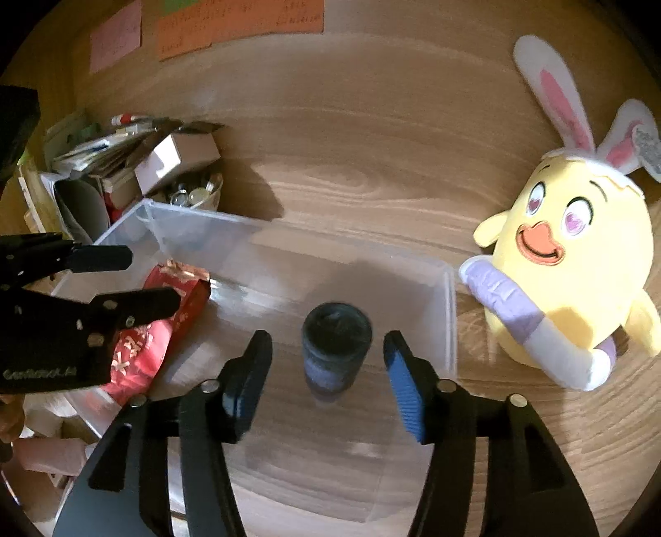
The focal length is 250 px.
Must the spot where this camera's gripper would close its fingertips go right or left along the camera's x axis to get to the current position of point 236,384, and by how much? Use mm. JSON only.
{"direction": "left", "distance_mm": 31}

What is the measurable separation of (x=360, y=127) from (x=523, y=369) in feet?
0.882

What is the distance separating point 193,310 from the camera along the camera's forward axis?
0.185m

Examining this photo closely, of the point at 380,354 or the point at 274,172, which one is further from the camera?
the point at 274,172

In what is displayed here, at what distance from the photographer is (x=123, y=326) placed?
9.0cm

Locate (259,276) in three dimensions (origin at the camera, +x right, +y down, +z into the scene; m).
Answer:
(-0.053, 0.001, 0.201)

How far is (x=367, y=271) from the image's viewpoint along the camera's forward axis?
16.6cm

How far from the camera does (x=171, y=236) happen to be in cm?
20.0

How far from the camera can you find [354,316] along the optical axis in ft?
0.308

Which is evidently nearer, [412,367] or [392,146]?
[412,367]

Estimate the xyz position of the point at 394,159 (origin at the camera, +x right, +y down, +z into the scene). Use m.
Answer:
(0.066, -0.111, 0.222)

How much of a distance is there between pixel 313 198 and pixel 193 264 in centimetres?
14.5

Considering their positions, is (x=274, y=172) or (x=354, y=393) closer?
(x=354, y=393)

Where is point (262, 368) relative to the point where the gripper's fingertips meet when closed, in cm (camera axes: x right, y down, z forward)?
(-2.6, 0.1, -3.3)

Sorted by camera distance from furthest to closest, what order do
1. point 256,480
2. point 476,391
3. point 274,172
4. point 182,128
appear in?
point 274,172, point 182,128, point 476,391, point 256,480

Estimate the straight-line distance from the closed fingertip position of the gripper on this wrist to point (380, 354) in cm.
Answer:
7.1

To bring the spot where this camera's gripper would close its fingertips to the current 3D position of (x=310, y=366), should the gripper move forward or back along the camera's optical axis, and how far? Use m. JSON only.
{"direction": "back", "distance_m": 0.034}

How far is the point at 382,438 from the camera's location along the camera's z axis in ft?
0.455

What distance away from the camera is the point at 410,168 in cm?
22.4

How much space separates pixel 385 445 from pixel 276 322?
12.3 centimetres

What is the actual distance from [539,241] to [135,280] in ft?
1.084

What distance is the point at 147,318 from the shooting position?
0.351 ft

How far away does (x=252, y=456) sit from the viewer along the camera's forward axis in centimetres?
12.7

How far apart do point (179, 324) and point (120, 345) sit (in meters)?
0.063

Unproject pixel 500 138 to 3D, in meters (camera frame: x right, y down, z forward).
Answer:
(0.162, -0.126, 0.171)

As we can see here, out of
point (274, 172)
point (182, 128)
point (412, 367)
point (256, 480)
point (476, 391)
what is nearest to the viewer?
point (412, 367)

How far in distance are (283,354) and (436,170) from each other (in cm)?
21.4
